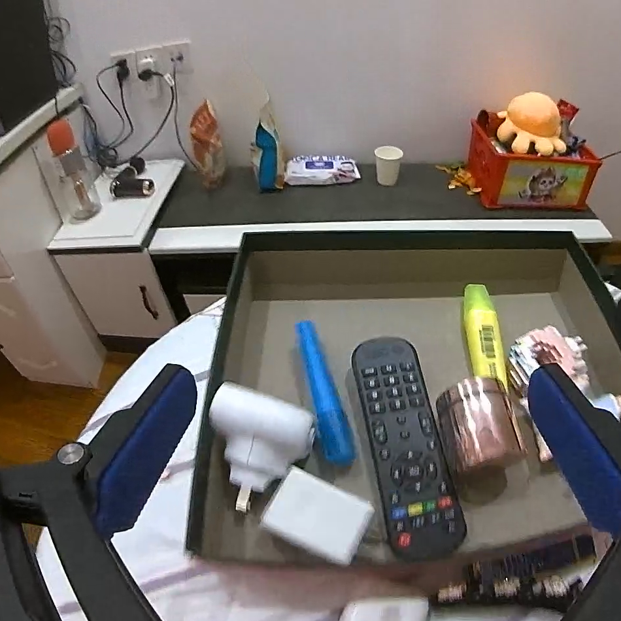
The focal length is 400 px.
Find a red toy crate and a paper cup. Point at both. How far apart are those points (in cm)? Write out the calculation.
Red toy crate: pixel (532, 174), depth: about 94.3 cm
Paper cup: pixel (387, 164), depth: about 102.6 cm
Gap in the image plane: about 36.6 cm
Depth gap = 102.6 - 94.3 = 8.3 cm
Total distance = sqrt(gap in the image plane^2 + depth gap^2) = sqrt(36.6^2 + 8.3^2) = 37.5 cm
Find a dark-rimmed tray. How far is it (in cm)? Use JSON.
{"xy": [231, 318], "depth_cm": 25.9}
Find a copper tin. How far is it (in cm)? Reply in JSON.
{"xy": [482, 425], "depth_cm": 20.3}
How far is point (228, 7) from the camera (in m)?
0.845
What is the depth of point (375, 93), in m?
1.030
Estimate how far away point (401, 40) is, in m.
0.939
